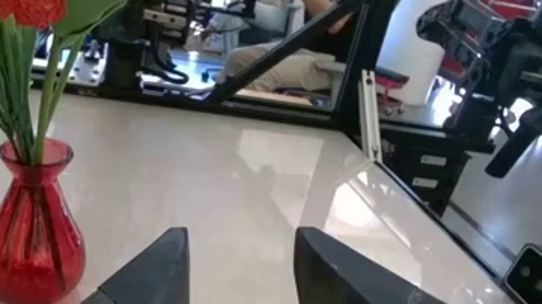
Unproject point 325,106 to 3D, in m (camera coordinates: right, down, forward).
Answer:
(0.092, -0.080, 0.886)

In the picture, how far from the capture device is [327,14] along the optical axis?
0.756 metres

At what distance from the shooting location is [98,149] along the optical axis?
1.761 feet

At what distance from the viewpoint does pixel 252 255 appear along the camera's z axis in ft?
1.376

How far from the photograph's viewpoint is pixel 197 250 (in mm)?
405

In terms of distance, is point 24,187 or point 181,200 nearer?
point 24,187

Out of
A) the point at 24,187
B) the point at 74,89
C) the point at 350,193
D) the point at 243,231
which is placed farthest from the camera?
the point at 74,89

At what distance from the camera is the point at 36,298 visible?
0.287 metres

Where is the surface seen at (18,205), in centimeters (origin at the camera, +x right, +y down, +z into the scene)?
(-15.4, 3.3, 27.8)

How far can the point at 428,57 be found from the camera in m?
5.064

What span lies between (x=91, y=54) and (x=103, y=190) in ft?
1.302

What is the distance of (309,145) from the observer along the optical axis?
2.393 ft

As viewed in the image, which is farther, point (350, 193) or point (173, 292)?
point (350, 193)

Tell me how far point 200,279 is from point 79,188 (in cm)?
16.1

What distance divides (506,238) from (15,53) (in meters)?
2.956

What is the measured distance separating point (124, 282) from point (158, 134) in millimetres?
564

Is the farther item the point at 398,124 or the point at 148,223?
the point at 398,124

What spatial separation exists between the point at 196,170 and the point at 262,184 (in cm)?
7.7

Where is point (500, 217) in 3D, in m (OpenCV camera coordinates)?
(1.315, 0.385, 3.047)

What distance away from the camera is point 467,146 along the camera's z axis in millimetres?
904

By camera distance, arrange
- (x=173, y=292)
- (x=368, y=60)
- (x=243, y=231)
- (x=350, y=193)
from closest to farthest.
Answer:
(x=173, y=292), (x=243, y=231), (x=350, y=193), (x=368, y=60)

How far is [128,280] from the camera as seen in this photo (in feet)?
0.248

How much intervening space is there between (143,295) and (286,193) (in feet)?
1.600
